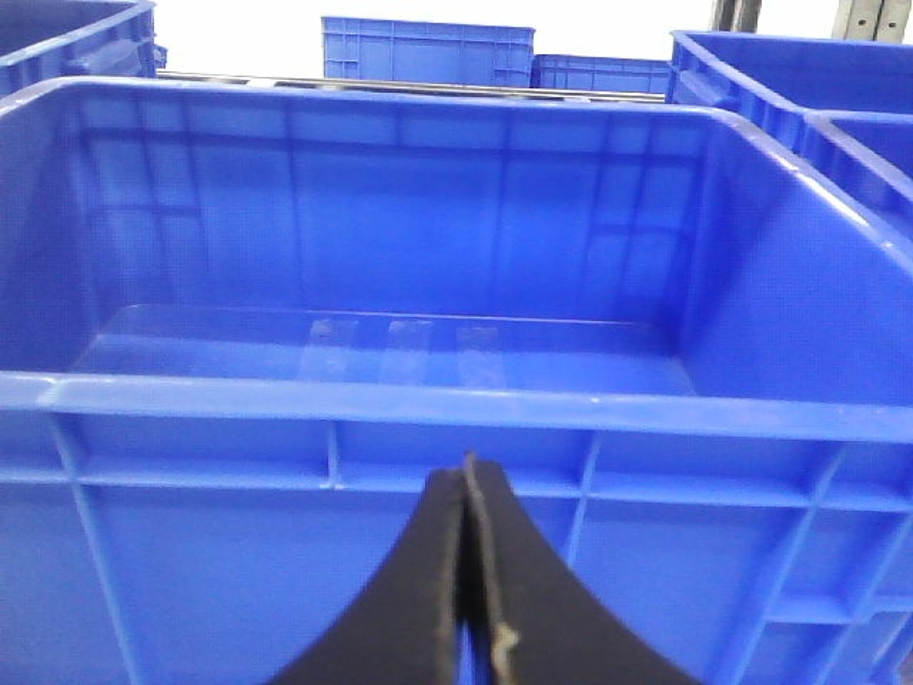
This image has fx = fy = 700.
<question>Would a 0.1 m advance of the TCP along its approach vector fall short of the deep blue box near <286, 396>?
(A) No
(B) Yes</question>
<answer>(A)</answer>
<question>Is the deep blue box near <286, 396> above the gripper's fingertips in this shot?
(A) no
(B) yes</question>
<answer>(B)</answer>
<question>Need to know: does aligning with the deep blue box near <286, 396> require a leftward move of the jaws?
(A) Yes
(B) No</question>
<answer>(A)</answer>
